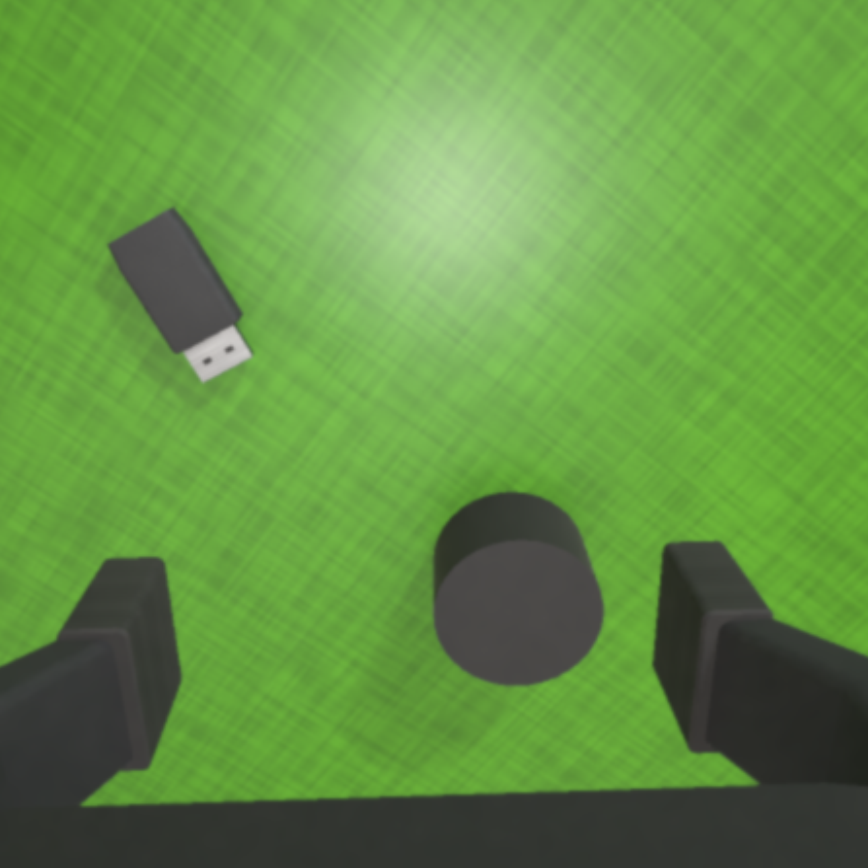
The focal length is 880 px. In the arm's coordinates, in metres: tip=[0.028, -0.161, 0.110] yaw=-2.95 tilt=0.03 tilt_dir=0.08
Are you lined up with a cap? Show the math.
Cap: pixel (514, 590)
Where the gripper would land: (420, 449)
Error right in the picture ≈ 0.022 m
Error up in the picture ≈ -0.025 m
Picture right, in the arm's axes = (cos(yaw), sin(yaw)) = (cos(-2.95), sin(-2.95)) = (-0.982, -0.190)
Picture up, in the arm's axes = (-sin(yaw), cos(yaw)) = (0.190, -0.982)
Move = error right × picture right + error up × picture up = 0.022 × (-0.982, -0.190) + (-0.025) × (0.190, -0.982) = (-0.026, 0.020) m
Target = tip + move = (0.028, -0.161) + (-0.026, 0.020) = (0.002, -0.141) m
Length of the move = √((-0.026)² + 0.020²) = 0.033 m
Lined up (within 0.02 m)? 0.033 ≥ 0.02, so no
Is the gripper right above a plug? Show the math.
Plug: pixel (183, 292)
Where the gripper would land: (420, 449)
Error right in the picture ≈ -0.054 m
Error up in the picture ≈ 0.043 m
Picture right, in the arm's axes = (cos(yaw), sin(yaw)) = (cos(-2.95), sin(-2.95)) = (-0.982, -0.190)
Picture up, in the arm's axes = (-sin(yaw), cos(yaw)) = (0.190, -0.982)
Move = error right × picture right + error up × picture up = -0.054 × (-0.982, -0.190) + 0.043 × (0.190, -0.982) = (0.061, -0.032) m
Target = tip + move = (0.028, -0.161) + (0.061, -0.032) = (0.089, -0.193) m
Length of the move = √(0.061² + (-0.032)²) = 0.069 m
Lined up (within 0.02 m)? 0.069 ≥ 0.02, so no
